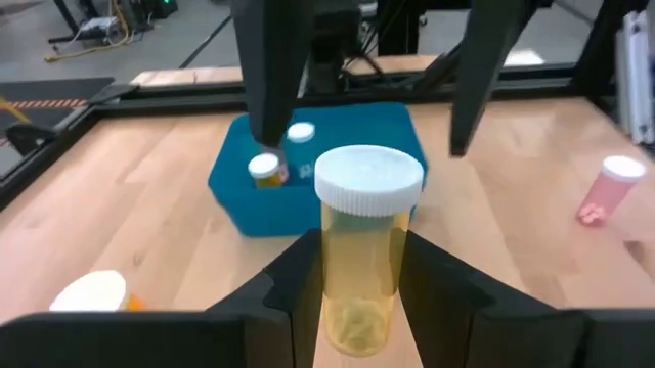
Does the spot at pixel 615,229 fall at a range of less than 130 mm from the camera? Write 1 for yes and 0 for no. 0
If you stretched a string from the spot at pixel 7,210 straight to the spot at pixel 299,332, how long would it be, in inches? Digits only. 18.7
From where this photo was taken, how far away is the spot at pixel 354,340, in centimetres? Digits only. 9.7
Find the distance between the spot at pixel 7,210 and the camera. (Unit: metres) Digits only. 0.374
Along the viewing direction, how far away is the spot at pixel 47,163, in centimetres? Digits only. 42.9
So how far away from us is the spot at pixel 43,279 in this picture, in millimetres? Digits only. 299
